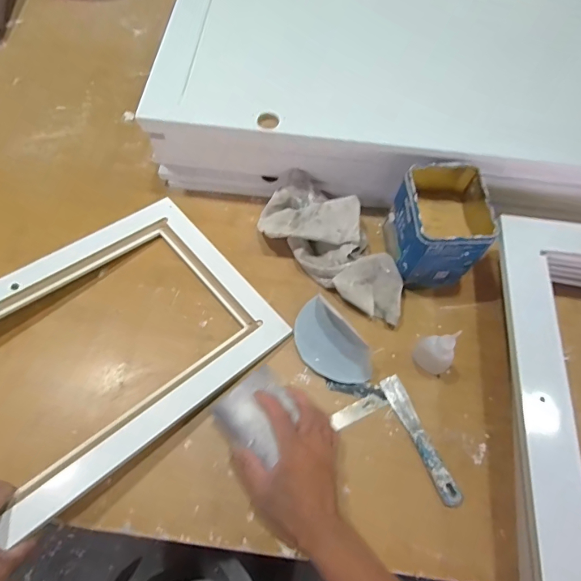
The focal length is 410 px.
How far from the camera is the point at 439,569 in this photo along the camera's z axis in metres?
0.40

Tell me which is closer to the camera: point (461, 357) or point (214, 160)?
point (461, 357)

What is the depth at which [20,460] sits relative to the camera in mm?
415

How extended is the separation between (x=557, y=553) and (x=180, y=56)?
25.43 inches

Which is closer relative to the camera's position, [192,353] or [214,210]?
[192,353]

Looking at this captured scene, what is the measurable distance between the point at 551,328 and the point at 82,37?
0.81m

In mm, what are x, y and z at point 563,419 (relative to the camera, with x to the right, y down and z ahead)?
(255, 121, 386)

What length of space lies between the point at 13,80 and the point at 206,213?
15.82 inches

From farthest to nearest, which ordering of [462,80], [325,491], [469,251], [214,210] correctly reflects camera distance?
[462,80]
[214,210]
[469,251]
[325,491]

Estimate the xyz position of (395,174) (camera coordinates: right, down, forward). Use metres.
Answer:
(0.133, -0.147, 0.522)

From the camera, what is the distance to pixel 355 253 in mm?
522

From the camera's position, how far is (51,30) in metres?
0.69

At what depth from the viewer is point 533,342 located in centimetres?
41.7

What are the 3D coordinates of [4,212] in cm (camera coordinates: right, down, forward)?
(-37.4, -10.2, 53.9)

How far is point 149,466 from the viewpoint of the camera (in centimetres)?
42.1

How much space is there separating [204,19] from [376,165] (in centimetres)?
31.1

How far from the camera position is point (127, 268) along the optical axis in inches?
20.14

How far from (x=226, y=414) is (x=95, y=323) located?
0.677 ft

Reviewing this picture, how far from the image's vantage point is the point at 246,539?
15.77 inches

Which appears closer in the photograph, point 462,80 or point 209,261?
point 209,261

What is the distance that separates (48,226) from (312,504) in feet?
1.55

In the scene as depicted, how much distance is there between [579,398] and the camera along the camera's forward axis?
48.4cm

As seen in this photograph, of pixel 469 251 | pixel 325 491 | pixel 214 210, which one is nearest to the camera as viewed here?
pixel 325 491
